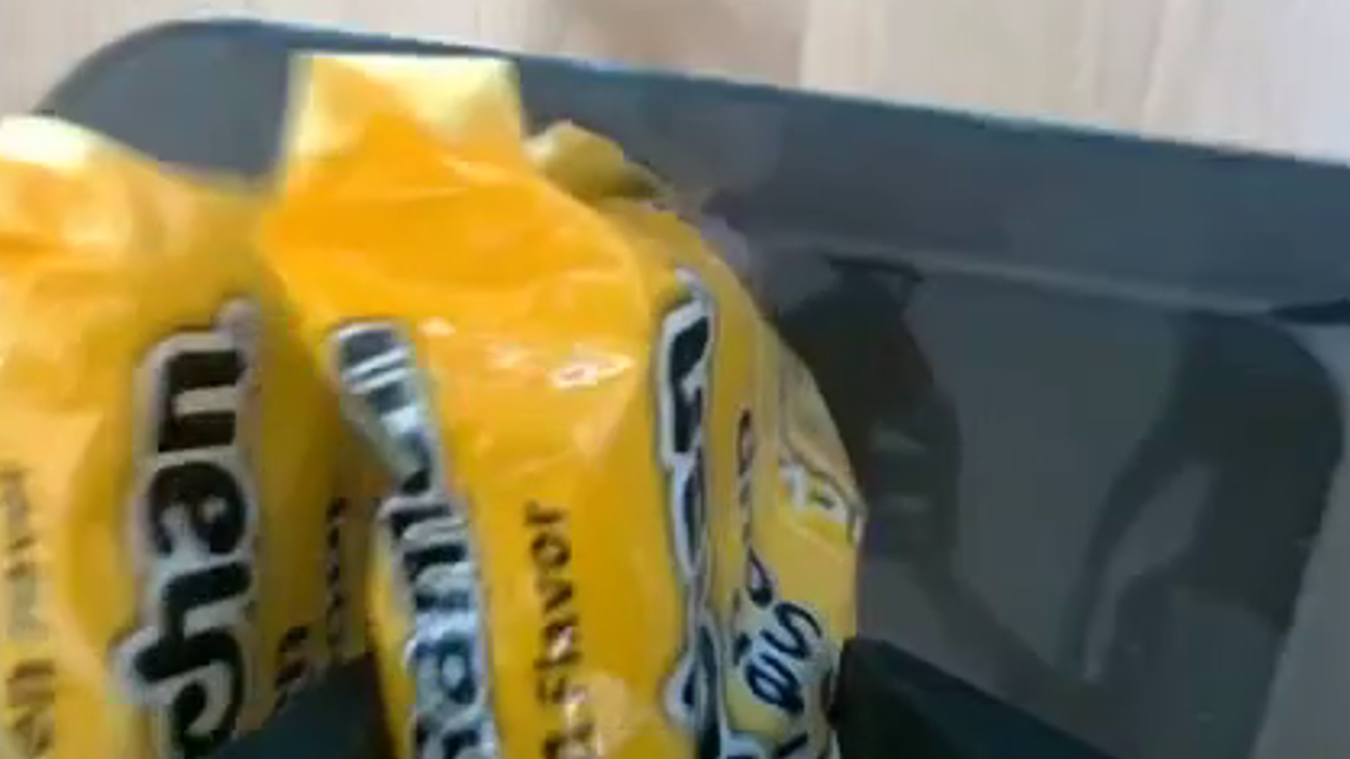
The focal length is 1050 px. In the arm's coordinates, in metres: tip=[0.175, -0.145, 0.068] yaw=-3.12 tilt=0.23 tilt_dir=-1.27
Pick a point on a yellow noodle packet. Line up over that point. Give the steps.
Yellow noodle packet: pixel (553, 550)
Going straight down, the gripper lands at: (625, 677)
Error right in the image ~ -0.006 m
Error up in the image ~ 0.019 m
Image right, in the arm's axes = (cos(yaw), sin(yaw)) = (cos(-3.12), sin(-3.12)) = (-1.000, -0.022)
Image up, in the arm's axes = (-sin(yaw), cos(yaw)) = (0.022, -1.000)
Move = error right * image right + error up * image up = -0.006 * (-1.000, -0.022) + 0.019 * (0.022, -1.000) = (0.006, -0.019) m
New position = tip + move = (0.175, -0.145) + (0.006, -0.019) = (0.181, -0.164) m
Distance to move = sqrt(0.006**2 + (-0.019)**2) = 0.01992 m
Lined up already (within 0.02 m)? 0.01992 < 0.02, so yes
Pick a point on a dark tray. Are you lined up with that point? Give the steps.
Dark tray: pixel (1102, 324)
Going straight down, the gripper lands at: (625, 677)
Error right in the image ~ 0.081 m
Error up in the image ~ 0.039 m
Image right, in the arm's axes = (cos(yaw), sin(yaw)) = (cos(-3.12), sin(-3.12)) = (-1.000, -0.022)
Image up, in the arm's axes = (-sin(yaw), cos(yaw)) = (0.022, -1.000)
Move = error right * image right + error up * image up = 0.081 * (-1.000, -0.022) + 0.039 * (0.022, -1.000) = (-0.080, -0.041) m
New position = tip + move = (0.175, -0.145) + (-0.080, -0.041) = (0.095, -0.186) m
Distance to move = sqrt((-0.080)**2 + (-0.041)**2) = 0.090 m
Lined up (within 0.02 m)? 0.090 >= 0.02, so no
